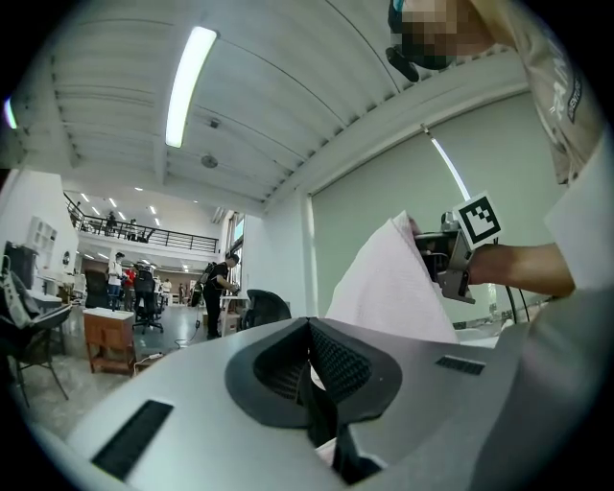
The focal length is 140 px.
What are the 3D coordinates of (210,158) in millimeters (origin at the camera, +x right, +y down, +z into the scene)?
(-1069, -984, 1293)

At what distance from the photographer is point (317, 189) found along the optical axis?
82.92 inches

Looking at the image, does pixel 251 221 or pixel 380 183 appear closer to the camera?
pixel 380 183

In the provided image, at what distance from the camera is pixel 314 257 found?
1990 mm

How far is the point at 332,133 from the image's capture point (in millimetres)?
1536

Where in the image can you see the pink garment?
(389, 287)

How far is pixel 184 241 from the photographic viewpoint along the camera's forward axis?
174.03 inches

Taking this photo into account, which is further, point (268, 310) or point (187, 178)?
point (187, 178)

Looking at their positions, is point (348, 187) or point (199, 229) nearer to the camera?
point (348, 187)

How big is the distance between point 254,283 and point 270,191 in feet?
6.29

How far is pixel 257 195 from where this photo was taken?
8.714 ft

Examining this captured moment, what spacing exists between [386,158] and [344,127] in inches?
24.80

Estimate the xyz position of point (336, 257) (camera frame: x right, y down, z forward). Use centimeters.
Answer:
(36.3, 13.3, 174.6)

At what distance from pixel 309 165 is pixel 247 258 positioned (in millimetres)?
2646

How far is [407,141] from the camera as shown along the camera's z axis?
47.52 inches

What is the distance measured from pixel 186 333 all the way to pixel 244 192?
124.11 inches

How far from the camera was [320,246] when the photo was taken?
195.3 centimetres

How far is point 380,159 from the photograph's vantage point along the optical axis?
1452 millimetres
